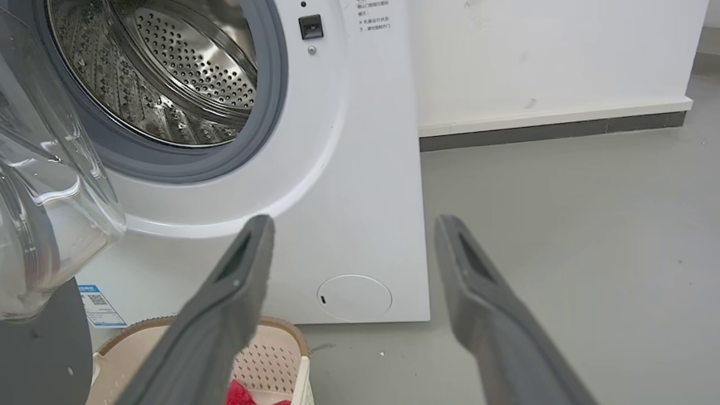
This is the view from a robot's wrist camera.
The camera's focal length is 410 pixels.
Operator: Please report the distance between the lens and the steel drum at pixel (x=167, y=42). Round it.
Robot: Looks like 81 cm.
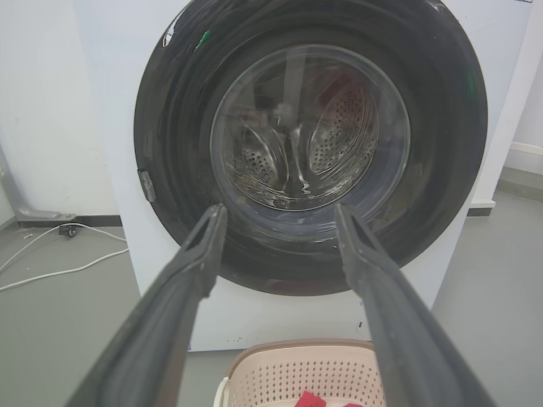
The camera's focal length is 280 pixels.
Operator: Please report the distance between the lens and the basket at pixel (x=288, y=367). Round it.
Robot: Looks like 53 cm.
